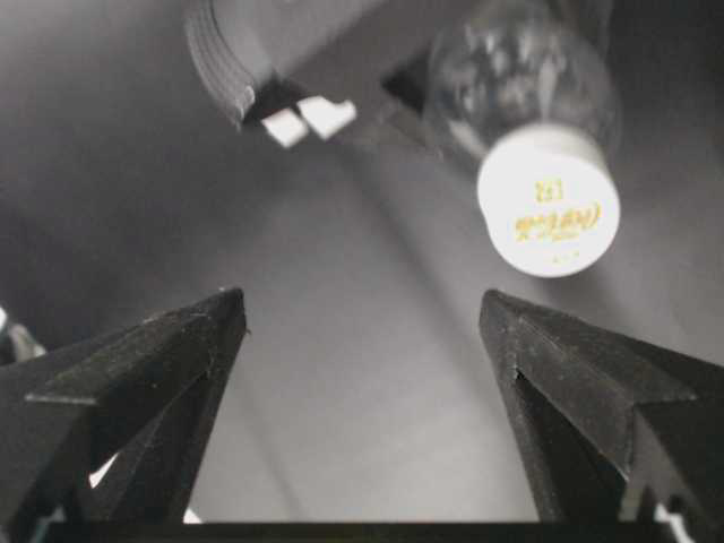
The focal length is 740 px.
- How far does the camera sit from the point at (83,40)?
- It's roughly 13.3 in from the lens.
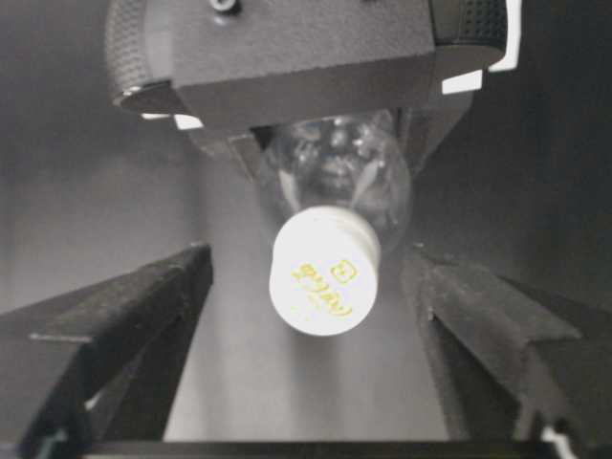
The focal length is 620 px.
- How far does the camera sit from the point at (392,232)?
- It's roughly 8.6 in from the lens.
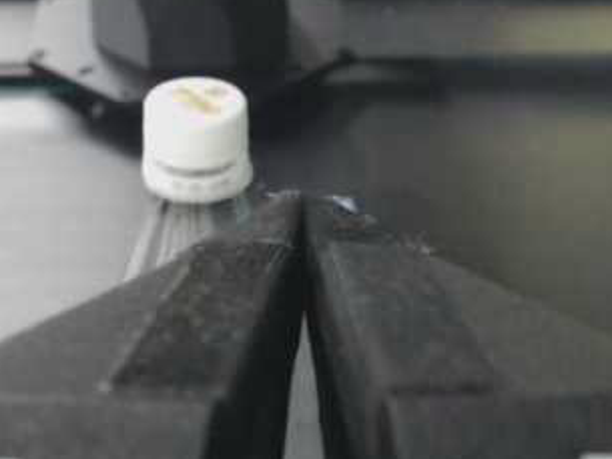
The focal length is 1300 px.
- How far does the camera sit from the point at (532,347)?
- It's roughly 3.6 in from the lens.
